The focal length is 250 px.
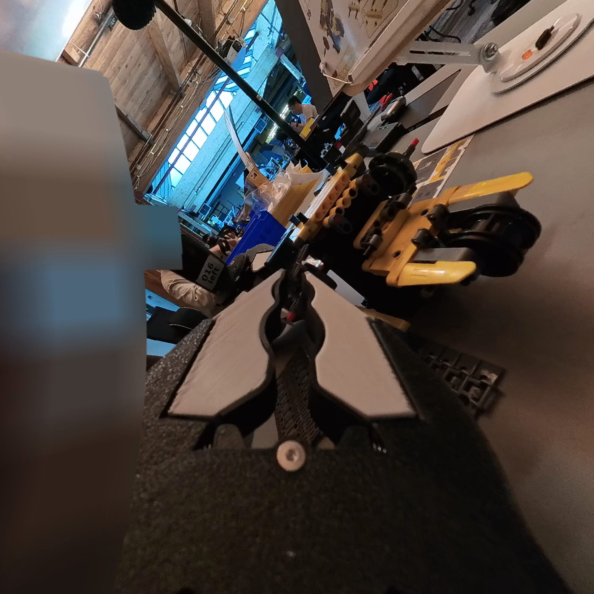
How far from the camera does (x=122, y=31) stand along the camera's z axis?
3408 millimetres

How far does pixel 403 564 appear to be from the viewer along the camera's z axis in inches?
1.53

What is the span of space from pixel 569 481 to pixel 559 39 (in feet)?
1.224

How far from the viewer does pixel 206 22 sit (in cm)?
470.3

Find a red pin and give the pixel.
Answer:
(413, 144)

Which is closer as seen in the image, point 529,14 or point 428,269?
point 428,269

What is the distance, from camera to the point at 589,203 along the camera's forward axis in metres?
0.151

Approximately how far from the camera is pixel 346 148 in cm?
68.8

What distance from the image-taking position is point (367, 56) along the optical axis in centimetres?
26.7

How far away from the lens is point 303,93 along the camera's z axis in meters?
4.932

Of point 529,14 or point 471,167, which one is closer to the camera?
point 471,167

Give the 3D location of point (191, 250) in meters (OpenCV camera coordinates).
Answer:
(-0.123, -0.055, 0.290)

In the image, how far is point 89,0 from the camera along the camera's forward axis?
1.983 metres

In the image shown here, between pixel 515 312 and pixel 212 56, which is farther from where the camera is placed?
pixel 212 56

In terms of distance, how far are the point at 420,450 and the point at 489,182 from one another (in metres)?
0.134

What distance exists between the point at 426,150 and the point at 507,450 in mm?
368

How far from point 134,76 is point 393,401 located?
6153 millimetres

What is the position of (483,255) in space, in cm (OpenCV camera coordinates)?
(8.2, -1.8, 11.0)
